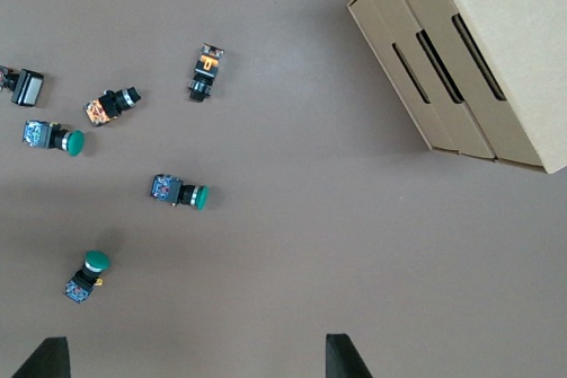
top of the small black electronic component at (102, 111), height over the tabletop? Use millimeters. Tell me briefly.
It reaches 29 millimetres.
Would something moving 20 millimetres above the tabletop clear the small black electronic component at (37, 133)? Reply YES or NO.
NO
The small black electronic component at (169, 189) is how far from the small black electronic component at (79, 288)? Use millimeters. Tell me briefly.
That's roughly 209 millimetres.
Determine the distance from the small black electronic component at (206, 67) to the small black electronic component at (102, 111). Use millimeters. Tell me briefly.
Straight line: 160 millimetres.
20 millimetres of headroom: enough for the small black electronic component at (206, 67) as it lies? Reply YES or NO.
NO
